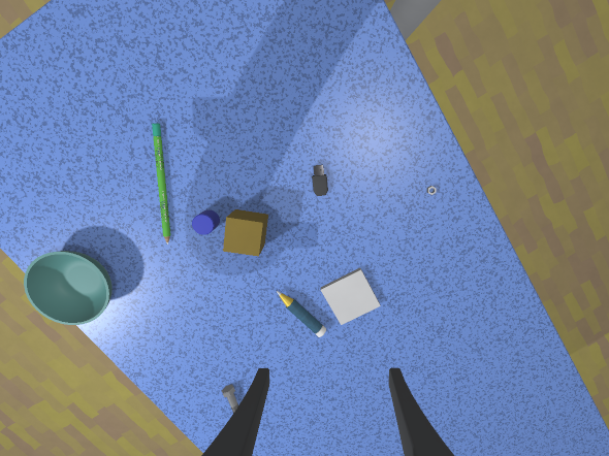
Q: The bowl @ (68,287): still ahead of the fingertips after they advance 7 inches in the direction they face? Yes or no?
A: Yes.
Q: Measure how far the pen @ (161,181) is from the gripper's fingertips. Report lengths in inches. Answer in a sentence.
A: It measures 13.1 inches.
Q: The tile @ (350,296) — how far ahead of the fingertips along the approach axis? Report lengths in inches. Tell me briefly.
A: Estimated 10.9 inches.
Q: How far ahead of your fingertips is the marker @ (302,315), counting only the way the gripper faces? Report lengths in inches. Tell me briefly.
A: 10.6 inches along the approach axis.
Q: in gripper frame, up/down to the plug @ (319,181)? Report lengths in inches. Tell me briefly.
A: Target offset 2.3 inches up.
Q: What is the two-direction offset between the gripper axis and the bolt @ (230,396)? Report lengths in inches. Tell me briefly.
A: 5.5 inches left and 9.4 inches down.
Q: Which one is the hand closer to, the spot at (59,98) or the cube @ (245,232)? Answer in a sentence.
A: The cube @ (245,232) is closer.
